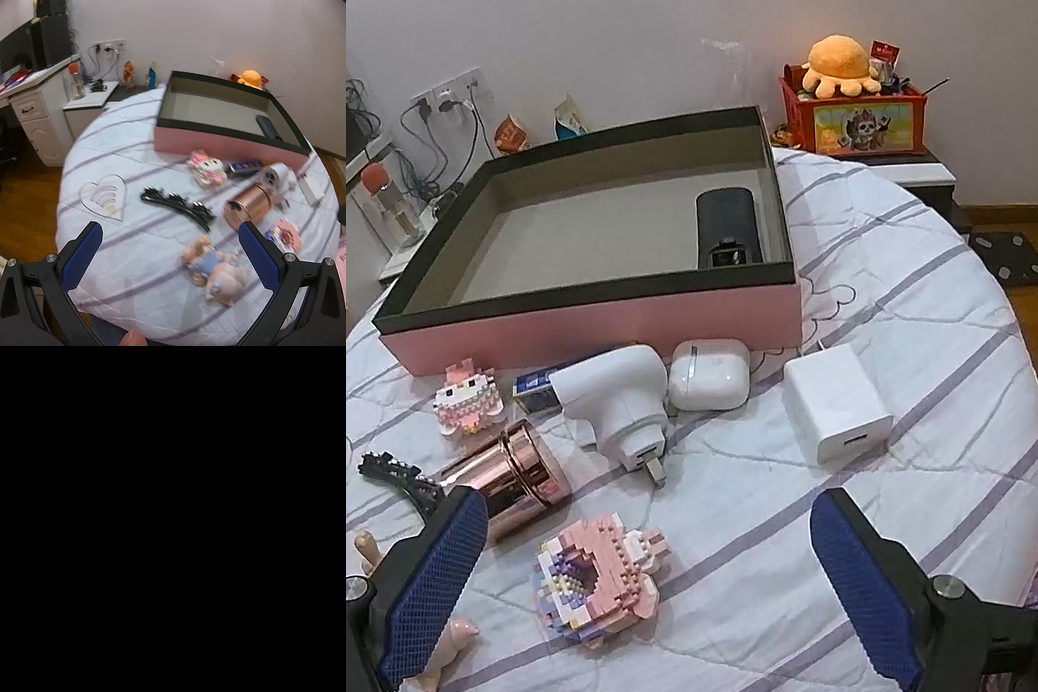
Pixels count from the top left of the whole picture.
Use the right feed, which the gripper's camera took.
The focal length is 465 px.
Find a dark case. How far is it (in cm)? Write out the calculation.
Pixel: (727, 226)
Opposite edges: (697, 229), (757, 224)
Size in pixels = √((757 − 697)² + (229 − 224)²) = 60 px
True size ≈ 4.3 cm
Distance from the camera = focal length × true size ÷ size in pixels = 465 × 4.3 ÷ 60 = 33.3 cm
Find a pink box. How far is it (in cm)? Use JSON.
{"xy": [595, 326], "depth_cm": 26.3}
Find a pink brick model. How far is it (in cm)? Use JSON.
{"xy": [597, 583], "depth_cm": 17.7}
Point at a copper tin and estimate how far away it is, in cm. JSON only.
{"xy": [517, 480], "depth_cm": 20.5}
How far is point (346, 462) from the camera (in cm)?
28.8
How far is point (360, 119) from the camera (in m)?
1.080
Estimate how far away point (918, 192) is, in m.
0.867
